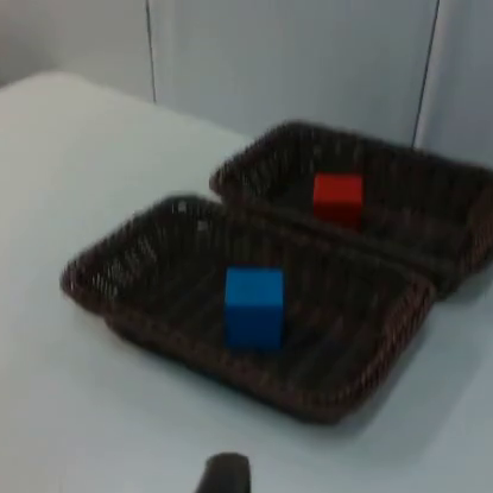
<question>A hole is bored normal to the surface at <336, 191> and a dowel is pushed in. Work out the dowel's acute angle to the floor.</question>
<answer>roughly 87°</answer>
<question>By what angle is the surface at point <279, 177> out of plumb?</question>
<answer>roughly 20°</answer>
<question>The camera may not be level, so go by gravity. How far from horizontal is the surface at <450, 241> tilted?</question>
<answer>roughly 1°</answer>
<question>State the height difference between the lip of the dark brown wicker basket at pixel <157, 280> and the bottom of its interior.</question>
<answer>roughly 1.9 in</answer>
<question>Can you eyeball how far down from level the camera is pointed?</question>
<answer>roughly 35°</answer>
